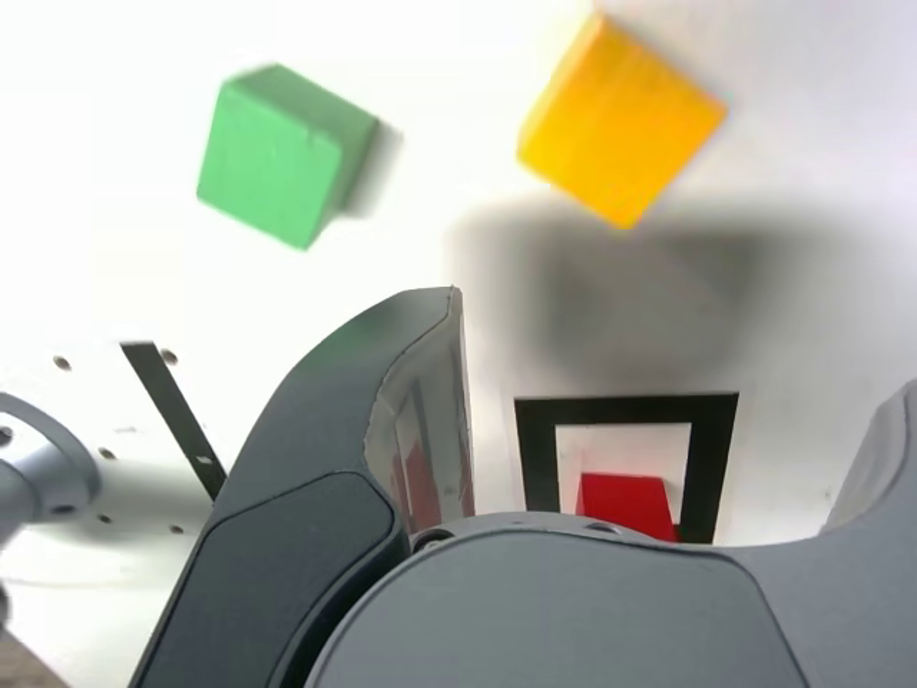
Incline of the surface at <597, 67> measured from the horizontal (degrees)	3 degrees
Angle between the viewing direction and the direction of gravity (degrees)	36 degrees
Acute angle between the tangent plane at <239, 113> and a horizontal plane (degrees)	2 degrees
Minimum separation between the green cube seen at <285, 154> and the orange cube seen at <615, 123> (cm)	5.0 centimetres
